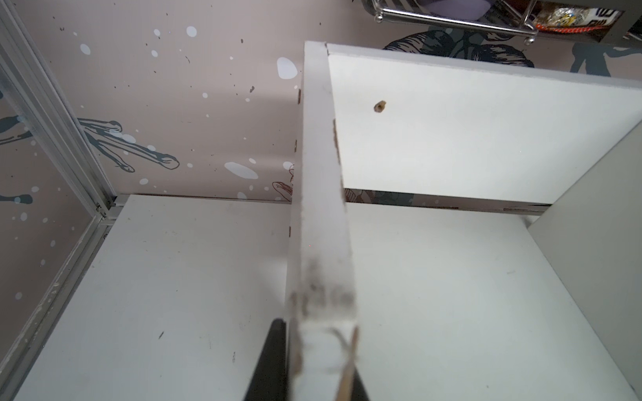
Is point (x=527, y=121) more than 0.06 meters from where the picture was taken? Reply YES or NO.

YES

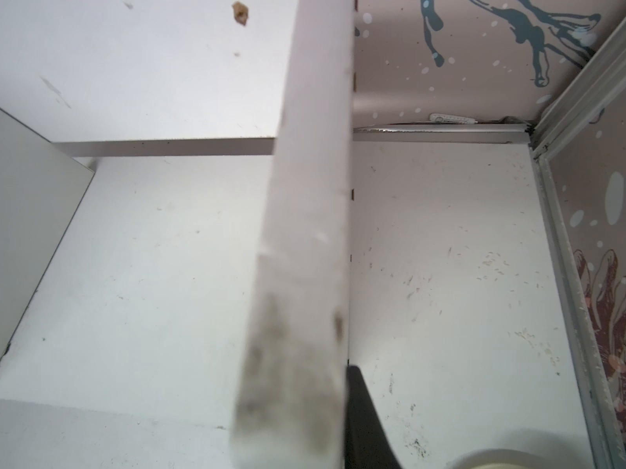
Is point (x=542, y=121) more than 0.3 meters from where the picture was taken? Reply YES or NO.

YES

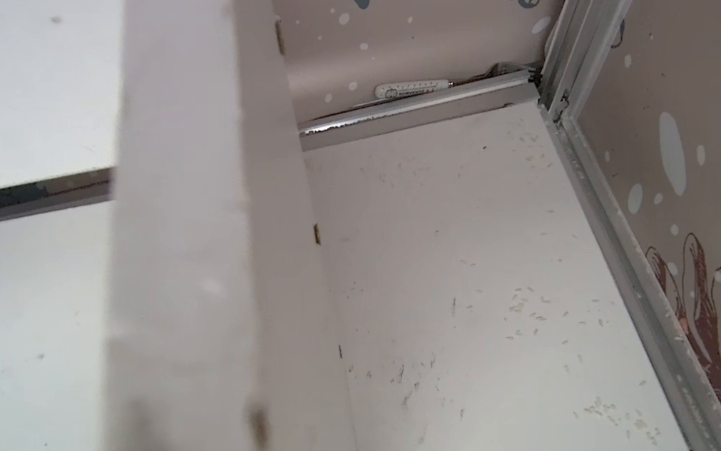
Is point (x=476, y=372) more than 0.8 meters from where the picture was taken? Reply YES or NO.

NO

